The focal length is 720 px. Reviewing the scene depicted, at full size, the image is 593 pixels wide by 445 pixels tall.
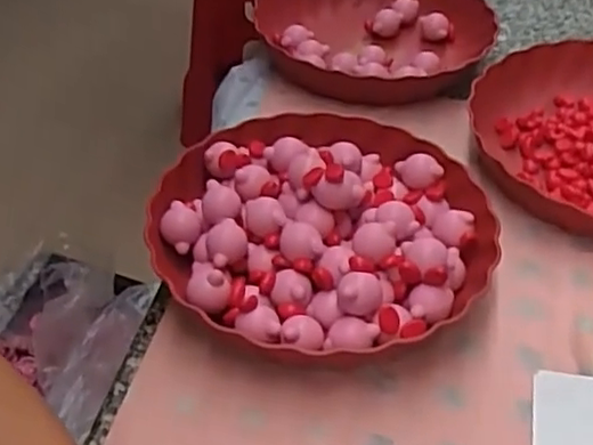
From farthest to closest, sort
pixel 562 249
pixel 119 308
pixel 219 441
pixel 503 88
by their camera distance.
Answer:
pixel 119 308
pixel 503 88
pixel 562 249
pixel 219 441

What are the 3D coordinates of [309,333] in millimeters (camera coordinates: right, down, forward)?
(8, 72, 468)

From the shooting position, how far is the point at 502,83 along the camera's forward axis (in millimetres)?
663

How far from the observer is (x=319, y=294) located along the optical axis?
0.489 meters

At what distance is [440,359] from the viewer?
19.16 inches

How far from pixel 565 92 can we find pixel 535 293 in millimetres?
233

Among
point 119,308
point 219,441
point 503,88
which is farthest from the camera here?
point 119,308

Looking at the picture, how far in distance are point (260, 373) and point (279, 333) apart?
0.137 ft

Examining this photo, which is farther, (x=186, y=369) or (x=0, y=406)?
(x=186, y=369)

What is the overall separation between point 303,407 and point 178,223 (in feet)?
0.537

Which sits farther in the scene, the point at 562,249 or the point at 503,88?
the point at 503,88

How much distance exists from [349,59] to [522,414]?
397 millimetres

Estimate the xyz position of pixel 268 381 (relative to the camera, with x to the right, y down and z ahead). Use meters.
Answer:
(-0.019, 0.105, 0.475)

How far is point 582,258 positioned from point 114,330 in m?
0.815

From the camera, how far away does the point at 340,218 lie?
1.789 feet

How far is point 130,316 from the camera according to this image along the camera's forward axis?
3.850 feet

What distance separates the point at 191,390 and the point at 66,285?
85.6 centimetres

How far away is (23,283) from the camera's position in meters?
1.299

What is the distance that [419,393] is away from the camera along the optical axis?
469 millimetres

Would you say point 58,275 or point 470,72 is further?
point 58,275

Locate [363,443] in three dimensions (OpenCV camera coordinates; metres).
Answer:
(0.041, 0.135, 0.443)

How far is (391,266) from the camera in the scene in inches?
19.53

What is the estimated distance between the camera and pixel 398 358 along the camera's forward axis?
19.18 inches
